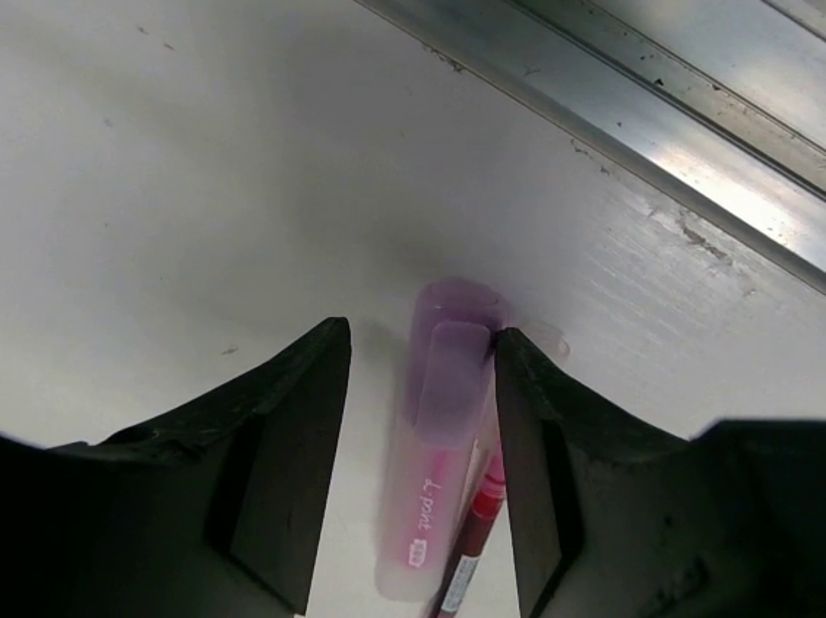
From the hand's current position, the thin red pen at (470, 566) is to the right.
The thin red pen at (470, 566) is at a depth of 19 cm.
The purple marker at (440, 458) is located 4 cm from the end effector's fingertips.
